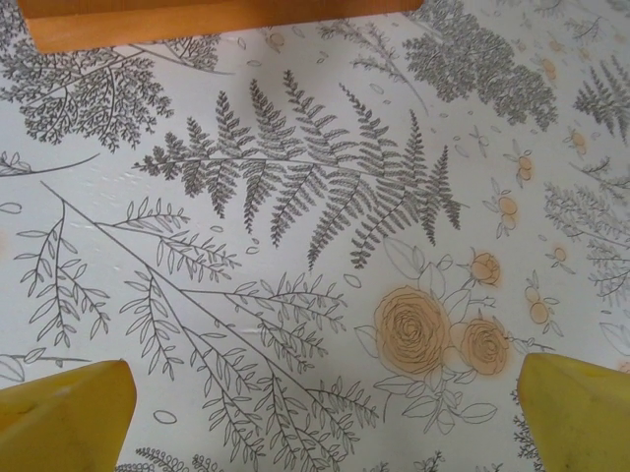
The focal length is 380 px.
* **range to point column 31, row 437:** 0.06 metres
* **range to point column 598, row 324:** 0.22 metres
* **range to point column 543, row 43:** 0.28 metres
* **range to point column 304, row 449:** 0.14 metres
